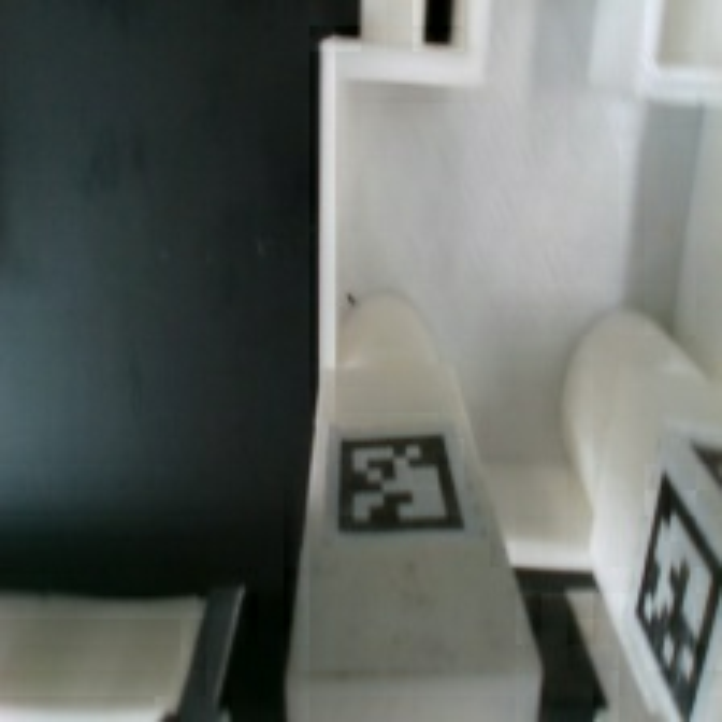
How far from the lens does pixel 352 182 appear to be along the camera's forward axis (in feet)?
0.458

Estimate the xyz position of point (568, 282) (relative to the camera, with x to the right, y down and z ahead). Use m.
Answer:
(0.057, -0.012, 0.144)

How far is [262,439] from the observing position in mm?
158

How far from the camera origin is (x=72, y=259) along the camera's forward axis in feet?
0.486

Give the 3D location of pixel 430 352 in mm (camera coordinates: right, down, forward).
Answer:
(18, 0, 146)

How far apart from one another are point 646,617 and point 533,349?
0.053m

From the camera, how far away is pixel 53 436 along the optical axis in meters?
0.159

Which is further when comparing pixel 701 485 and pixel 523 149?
pixel 523 149

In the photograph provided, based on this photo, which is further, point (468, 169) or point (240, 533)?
point (240, 533)

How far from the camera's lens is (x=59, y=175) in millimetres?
144

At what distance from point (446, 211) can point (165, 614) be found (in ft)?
0.375

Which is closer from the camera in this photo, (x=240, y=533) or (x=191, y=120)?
(x=191, y=120)

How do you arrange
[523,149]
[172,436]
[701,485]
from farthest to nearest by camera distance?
1. [172,436]
2. [523,149]
3. [701,485]

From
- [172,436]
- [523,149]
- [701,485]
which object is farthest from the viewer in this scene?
[172,436]

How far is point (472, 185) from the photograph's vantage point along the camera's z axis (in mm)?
139

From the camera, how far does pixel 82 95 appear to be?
0.139m

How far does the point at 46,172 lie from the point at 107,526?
6.4 centimetres

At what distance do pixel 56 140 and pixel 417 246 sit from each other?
10.2 centimetres

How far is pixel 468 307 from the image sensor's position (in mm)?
146

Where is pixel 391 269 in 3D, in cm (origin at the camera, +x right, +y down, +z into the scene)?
(0.7, -1.4, 14.4)

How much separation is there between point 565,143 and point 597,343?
32mm

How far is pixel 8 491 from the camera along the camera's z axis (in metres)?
0.163

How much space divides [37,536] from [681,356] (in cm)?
19.2
